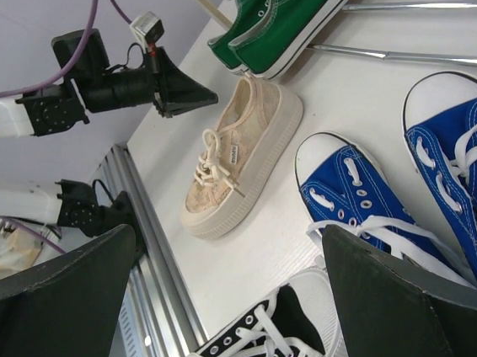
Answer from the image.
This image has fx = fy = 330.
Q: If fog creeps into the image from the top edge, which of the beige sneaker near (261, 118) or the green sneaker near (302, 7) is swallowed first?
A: the green sneaker
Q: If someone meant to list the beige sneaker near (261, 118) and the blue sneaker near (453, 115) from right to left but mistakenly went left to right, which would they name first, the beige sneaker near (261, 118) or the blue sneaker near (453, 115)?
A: the beige sneaker
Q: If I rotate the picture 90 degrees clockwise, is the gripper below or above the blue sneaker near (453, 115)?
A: above
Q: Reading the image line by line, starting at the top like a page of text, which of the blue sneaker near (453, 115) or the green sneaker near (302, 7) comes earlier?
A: the green sneaker
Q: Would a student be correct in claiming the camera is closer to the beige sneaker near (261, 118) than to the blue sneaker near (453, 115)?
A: no
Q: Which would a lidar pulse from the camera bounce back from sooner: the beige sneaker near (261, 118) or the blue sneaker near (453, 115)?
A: the blue sneaker
